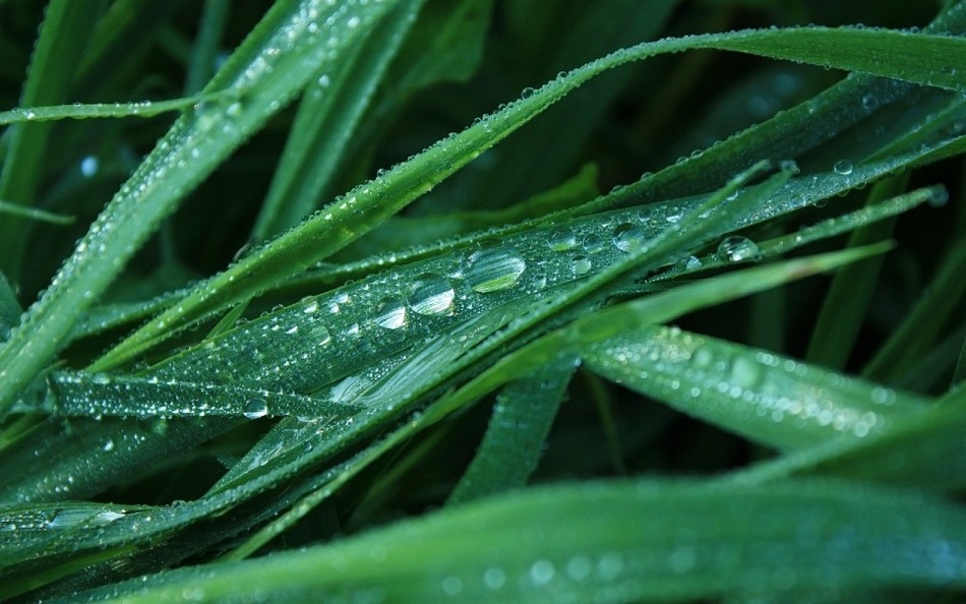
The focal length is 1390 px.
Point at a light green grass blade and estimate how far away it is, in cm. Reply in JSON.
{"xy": [747, 387], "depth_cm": 8.2}
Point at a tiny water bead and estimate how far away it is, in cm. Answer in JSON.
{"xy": [493, 268], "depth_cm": 9.9}
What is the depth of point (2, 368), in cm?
9.5
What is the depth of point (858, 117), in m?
0.107
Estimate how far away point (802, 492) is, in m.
0.073
